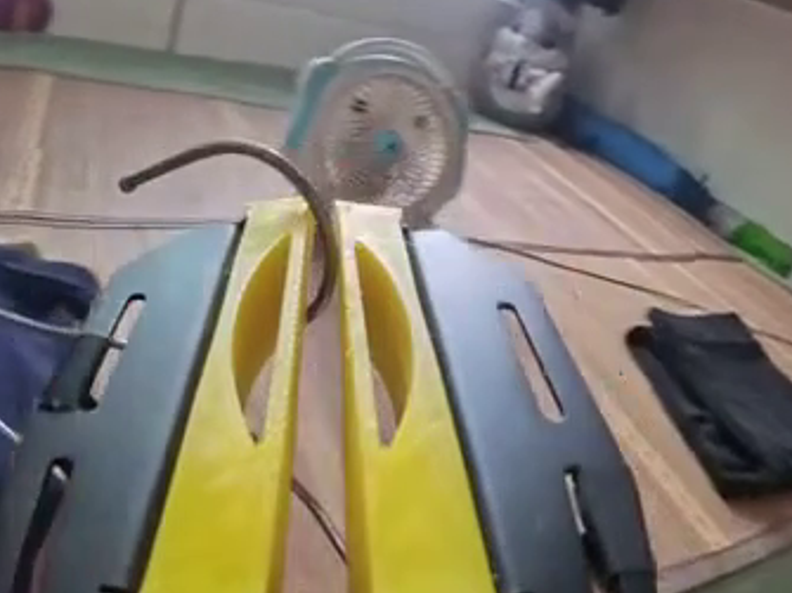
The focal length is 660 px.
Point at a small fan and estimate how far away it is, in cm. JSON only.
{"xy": [374, 119], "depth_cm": 116.5}
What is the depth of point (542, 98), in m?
2.277
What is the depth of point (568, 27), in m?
2.348
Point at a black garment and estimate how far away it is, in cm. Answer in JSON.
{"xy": [755, 433], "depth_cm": 86.1}
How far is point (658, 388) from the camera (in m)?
1.008
